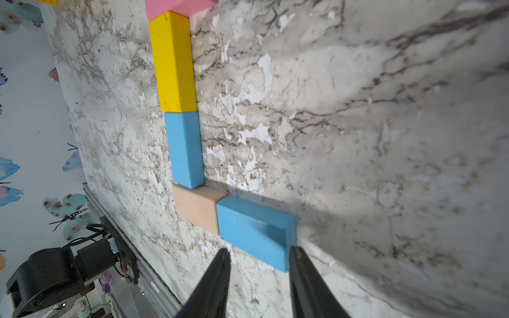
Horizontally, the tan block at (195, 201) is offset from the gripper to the left.
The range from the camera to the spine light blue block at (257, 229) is 11 cm.
